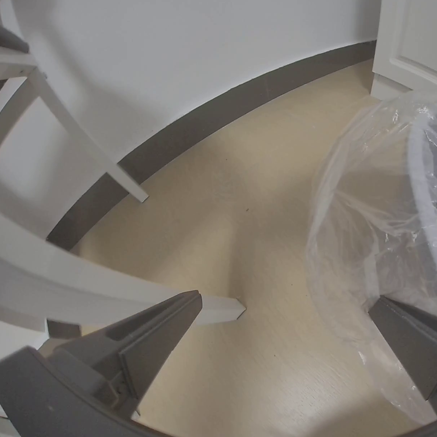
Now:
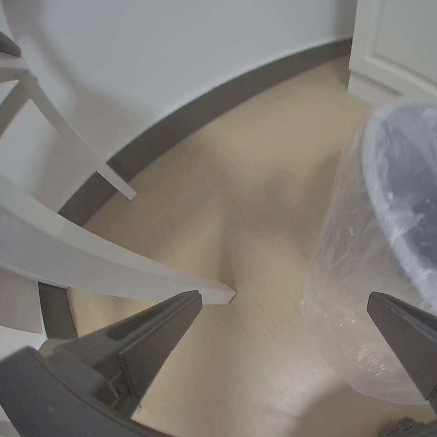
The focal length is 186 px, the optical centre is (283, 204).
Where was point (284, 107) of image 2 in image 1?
[304, 110]
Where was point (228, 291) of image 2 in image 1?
[237, 306]
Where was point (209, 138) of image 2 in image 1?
[225, 141]
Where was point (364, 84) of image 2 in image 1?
[389, 87]
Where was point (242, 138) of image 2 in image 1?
[258, 142]
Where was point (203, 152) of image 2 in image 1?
[218, 156]
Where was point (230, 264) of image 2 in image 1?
[241, 276]
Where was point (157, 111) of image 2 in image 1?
[171, 112]
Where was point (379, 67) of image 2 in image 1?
[404, 70]
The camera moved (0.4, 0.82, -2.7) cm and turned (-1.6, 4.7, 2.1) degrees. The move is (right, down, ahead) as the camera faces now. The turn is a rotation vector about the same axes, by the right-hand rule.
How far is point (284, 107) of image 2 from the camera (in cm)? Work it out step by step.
In image 1: (304, 110)
Lens distortion: too large to triangulate
Depth ~ 53.8 cm
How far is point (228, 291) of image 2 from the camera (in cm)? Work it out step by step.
In image 1: (237, 306)
Lens distortion: too large to triangulate
Depth ~ 27.3 cm
